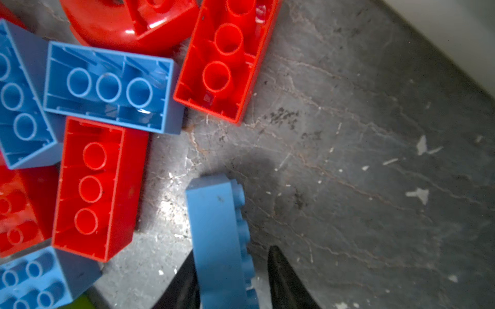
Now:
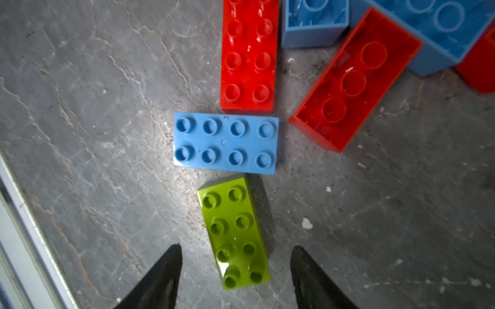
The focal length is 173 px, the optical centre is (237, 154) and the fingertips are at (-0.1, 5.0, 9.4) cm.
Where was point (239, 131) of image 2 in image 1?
[16, 278]
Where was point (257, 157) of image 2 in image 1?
[39, 299]
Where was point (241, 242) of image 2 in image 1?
out of view
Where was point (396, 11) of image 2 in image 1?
[90, 110]
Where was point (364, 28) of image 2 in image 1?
[72, 136]
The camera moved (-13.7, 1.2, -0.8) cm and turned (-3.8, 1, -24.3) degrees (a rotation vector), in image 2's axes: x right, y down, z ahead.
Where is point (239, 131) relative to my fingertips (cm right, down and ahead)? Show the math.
Match in image 1: (16, 278)
Lens distortion: small
With the camera's turn undone = (16, 278) rotated by (3.8, -1, 24.3) degrees = (-16, 164)
Disparity in x = -16 - 239 = -255 px
Pixels from centre = -16 - 237 = -253 px
Depth = (focal length × move right - pixels from centre × move ahead) / disparity = (173 × (-13.7) - (-253) × (-0.8)) / (-255) = (-2370.1 - 202.4) / (-255) = -2572.5 / (-255) = 10.1 cm
Right of the camera = (x - centre x) × depth / focal length = (239 - 237) × 10.1 / 173 = 0.1 cm
Down from the camera = (y - centre y) × depth / focal length = (131 - 154) × 10.1 / 173 = -1.3 cm
Offset = (right, down, depth) - fingertips = (0.1, -1.3, 10.1) - (-0.1, 5.0, 9.4) = (0.2, -6.3, 0.7) cm
Is that point where the fingertips would close? no
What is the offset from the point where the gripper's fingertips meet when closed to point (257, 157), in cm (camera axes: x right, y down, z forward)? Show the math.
Match in image 1: (39, 299)
Lens distortion: small
With the camera's turn undone = (39, 299) rotated by (3.8, -1, 24.3) degrees = (-1, 192)
Disparity in x = -1 - 257 = -258 px
Pixels from centre = -1 - 237 = -238 px
Depth = (focal length × move right - pixels from centre × move ahead) / disparity = (173 × (-13.7) - (-238) × (-0.8)) / (-258) = (-2370.1 - 190.4) / (-258) = -2560.5 / (-258) = 9.9 cm
Right of the camera = (x - centre x) × depth / focal length = (257 - 237) × 9.9 / 173 = 1.1 cm
Down from the camera = (y - centre y) × depth / focal length = (157 - 154) × 9.9 / 173 = 0.2 cm
Offset = (right, down, depth) - fingertips = (1.1, 0.2, 9.9) - (-0.1, 5.0, 9.4) = (1.2, -4.8, 0.5) cm
Is that point where the fingertips would close? no
